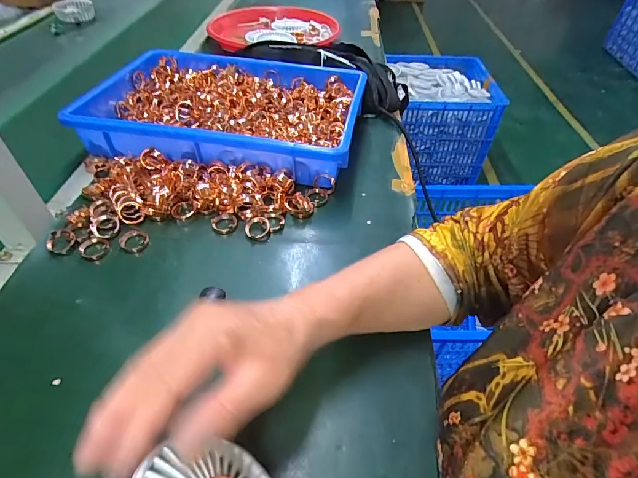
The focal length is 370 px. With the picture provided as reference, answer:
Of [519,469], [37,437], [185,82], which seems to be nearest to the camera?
[519,469]

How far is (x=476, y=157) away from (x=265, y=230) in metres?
1.354

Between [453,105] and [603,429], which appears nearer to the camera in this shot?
[603,429]

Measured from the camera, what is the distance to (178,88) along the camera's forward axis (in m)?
0.573

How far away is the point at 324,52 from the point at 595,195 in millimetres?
495

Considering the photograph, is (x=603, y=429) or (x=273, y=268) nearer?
(x=603, y=429)

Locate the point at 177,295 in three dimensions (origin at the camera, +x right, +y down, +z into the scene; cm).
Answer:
(-13.3, 5.3, 34.9)

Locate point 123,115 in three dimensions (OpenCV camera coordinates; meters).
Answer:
(-0.277, -0.176, 0.530)

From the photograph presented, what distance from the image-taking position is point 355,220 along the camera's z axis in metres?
0.438

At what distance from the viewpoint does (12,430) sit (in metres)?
0.270

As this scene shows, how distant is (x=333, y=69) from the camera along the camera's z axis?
579 mm

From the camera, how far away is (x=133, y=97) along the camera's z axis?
555 mm

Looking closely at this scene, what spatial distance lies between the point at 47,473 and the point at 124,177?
0.301 m

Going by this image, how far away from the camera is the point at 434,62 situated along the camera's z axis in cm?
162.1

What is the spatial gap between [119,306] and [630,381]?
0.366 meters

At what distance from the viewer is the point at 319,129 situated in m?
0.514

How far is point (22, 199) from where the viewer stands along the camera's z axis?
37.7 cm

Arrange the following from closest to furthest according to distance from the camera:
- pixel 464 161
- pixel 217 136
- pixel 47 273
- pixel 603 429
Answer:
pixel 603 429
pixel 47 273
pixel 217 136
pixel 464 161

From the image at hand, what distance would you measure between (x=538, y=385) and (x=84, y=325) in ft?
1.148

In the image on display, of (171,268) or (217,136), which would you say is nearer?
(171,268)

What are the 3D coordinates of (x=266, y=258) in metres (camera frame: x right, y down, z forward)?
(-0.055, 0.020, 0.393)

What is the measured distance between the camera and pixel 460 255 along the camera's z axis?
1.051 feet

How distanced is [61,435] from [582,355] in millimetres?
334
